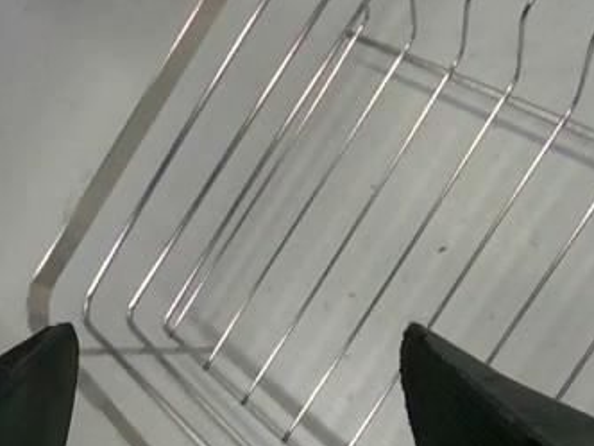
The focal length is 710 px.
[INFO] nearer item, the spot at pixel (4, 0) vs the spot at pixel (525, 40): The spot at pixel (525, 40).
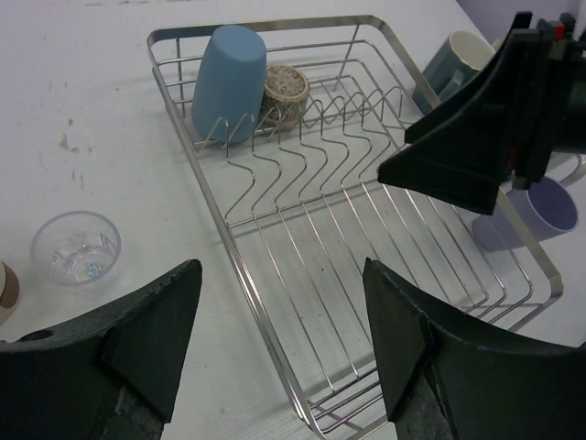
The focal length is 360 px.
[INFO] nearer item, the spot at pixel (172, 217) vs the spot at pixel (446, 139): The spot at pixel (446, 139).
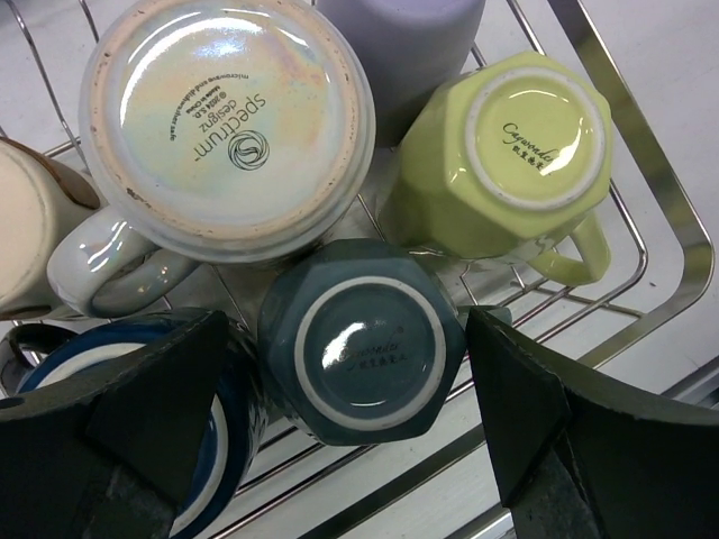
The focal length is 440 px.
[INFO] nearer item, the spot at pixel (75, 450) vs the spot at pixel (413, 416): The spot at pixel (75, 450).
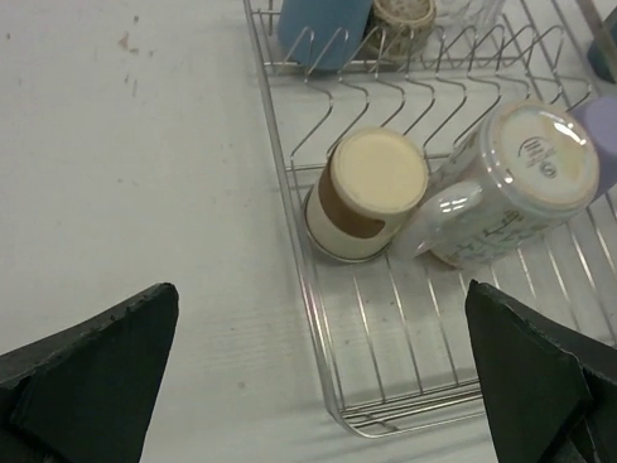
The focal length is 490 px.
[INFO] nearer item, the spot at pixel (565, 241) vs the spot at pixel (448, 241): The spot at pixel (448, 241).
